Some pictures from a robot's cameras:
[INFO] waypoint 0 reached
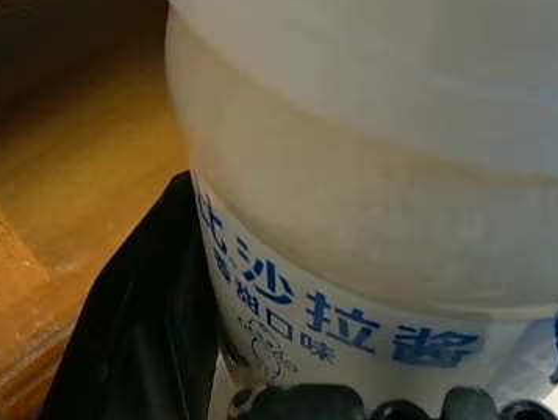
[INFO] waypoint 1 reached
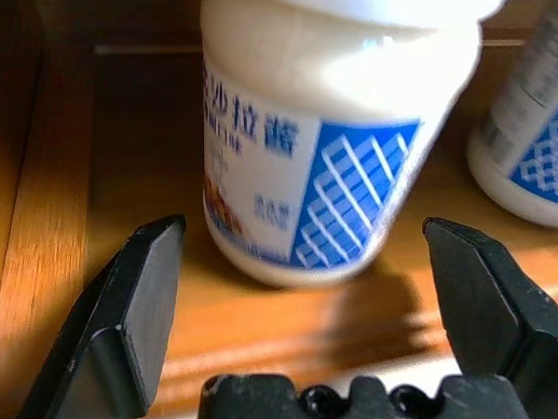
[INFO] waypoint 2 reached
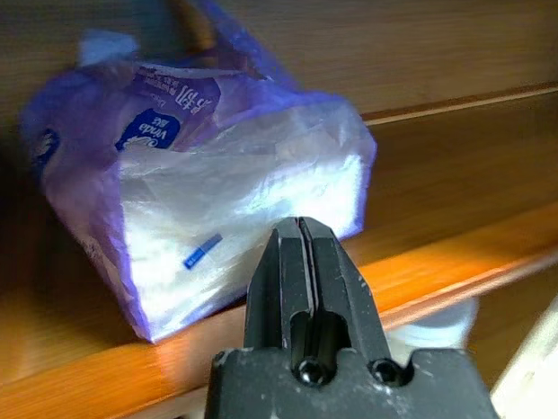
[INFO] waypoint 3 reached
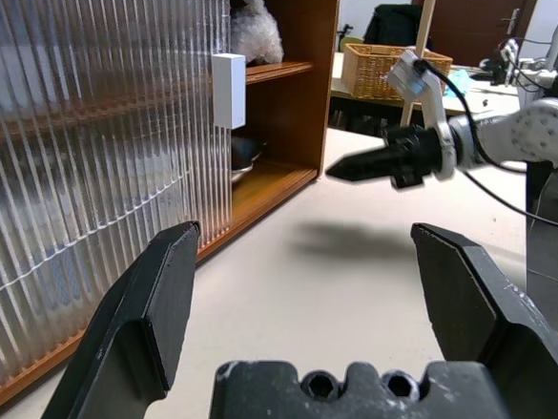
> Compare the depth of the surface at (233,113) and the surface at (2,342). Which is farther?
surface at (233,113)
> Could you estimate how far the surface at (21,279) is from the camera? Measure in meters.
0.223
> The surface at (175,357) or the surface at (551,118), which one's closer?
surface at (175,357)
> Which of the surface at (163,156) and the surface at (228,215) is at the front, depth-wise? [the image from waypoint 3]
surface at (163,156)
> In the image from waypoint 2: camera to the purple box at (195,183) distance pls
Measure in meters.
0.106
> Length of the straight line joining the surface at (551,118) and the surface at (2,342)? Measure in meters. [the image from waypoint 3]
0.472
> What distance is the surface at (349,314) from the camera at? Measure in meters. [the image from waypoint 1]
0.122
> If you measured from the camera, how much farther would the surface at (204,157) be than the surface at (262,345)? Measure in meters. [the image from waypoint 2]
0.045
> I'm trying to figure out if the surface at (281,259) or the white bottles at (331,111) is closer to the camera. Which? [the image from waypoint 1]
white bottles at (331,111)
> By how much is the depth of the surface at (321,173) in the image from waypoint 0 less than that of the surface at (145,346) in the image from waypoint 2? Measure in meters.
0.047
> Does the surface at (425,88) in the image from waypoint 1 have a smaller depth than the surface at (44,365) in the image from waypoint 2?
yes
